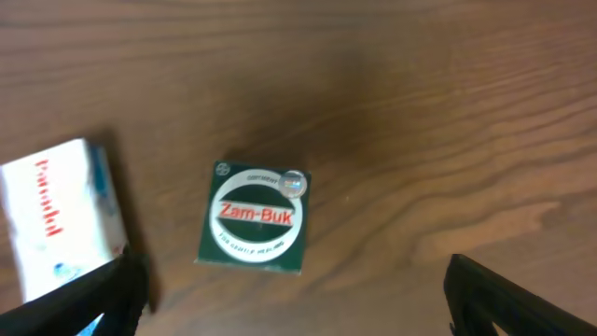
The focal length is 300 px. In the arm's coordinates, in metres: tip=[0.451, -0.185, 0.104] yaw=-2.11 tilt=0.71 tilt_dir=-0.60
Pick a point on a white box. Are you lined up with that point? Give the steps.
White box: pixel (61, 205)
Going straight down, the gripper lands at: (288, 267)
Offset right in the image ~ -0.133 m
Offset up in the image ~ 0.033 m
Image right, in the arm's axes = (cos(yaw), sin(yaw)) = (cos(-2.11), sin(-2.11)) = (-0.513, -0.858)
Image up, in the arm's axes = (-sin(yaw), cos(yaw)) = (0.858, -0.513)
Move = offset right * image right + offset up * image up = -0.133 * (-0.513, -0.858) + 0.033 * (0.858, -0.513) = (0.097, 0.097) m
New position = tip + move = (0.451, -0.185) + (0.097, 0.097) = (0.548, -0.088) m
Distance to move = sqrt(0.097**2 + 0.097**2) = 0.137 m
Lined up (within 0.02 m)? 0.137 >= 0.02, so no
